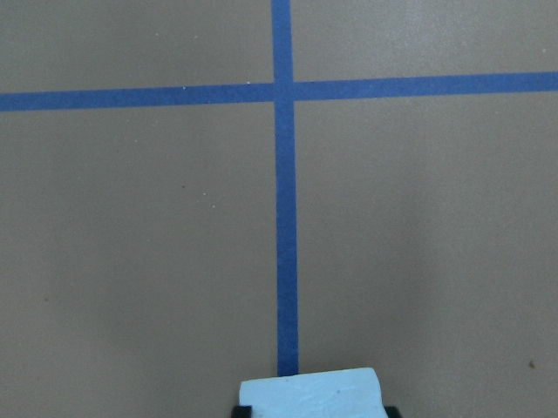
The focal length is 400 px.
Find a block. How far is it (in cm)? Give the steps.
Pixel: (311, 394)
Edges: (241, 392), (379, 392)
Span in the image = 379 - 241 = 138 px
True span ≈ 5.9 cm
Depth = focal length * true span / span in the image = 400 * 5.9 / 138 = 17.1 cm
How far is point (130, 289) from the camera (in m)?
0.201
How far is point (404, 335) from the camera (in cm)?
19.2
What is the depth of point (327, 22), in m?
0.209
